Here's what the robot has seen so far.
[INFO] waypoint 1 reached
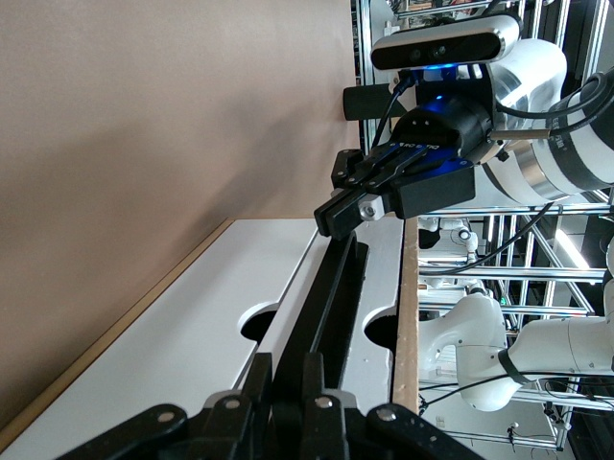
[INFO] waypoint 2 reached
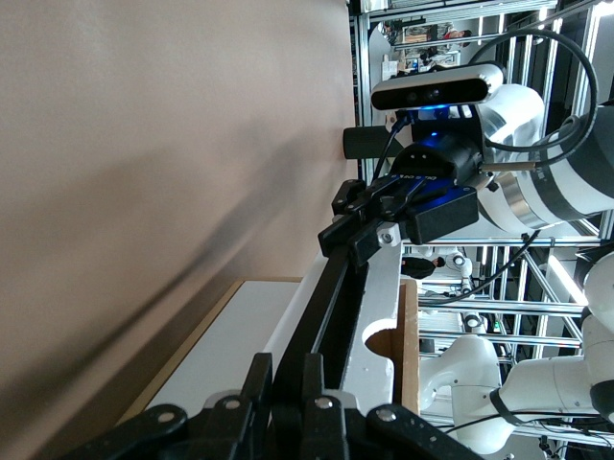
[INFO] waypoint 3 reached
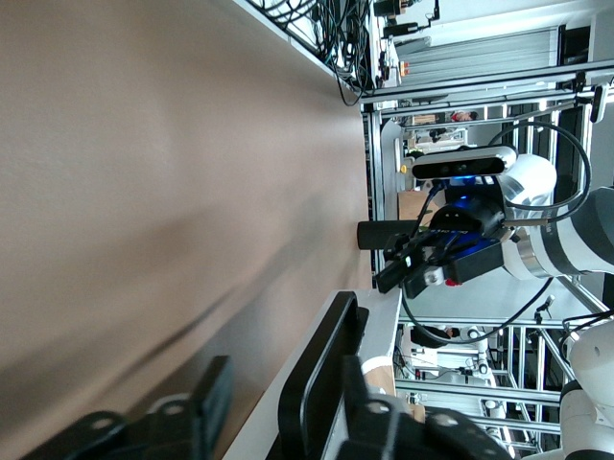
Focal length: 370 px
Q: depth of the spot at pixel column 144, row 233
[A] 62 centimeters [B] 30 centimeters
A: B
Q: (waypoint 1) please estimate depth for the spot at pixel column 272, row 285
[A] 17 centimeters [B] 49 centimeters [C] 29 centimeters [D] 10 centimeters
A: C
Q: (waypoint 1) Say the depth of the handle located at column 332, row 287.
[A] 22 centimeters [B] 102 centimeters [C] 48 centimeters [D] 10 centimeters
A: A
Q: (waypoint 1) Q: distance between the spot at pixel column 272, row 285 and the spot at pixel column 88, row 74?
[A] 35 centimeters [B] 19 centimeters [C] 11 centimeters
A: B
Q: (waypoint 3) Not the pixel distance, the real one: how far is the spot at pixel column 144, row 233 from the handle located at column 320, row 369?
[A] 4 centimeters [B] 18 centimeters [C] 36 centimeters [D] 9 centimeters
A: B
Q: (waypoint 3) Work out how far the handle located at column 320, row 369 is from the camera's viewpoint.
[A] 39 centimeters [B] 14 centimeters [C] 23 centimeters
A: C
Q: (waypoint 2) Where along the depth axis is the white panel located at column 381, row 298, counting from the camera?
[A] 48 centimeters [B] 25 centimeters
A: B
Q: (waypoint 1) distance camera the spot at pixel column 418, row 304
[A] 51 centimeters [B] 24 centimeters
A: B
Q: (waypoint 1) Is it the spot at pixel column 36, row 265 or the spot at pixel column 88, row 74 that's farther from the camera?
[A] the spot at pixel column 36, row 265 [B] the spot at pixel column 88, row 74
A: B
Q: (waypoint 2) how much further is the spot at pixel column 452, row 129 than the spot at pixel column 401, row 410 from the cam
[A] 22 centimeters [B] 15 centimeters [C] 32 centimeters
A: A
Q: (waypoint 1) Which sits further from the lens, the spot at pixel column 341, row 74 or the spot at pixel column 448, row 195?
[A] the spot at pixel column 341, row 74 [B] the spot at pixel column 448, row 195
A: A
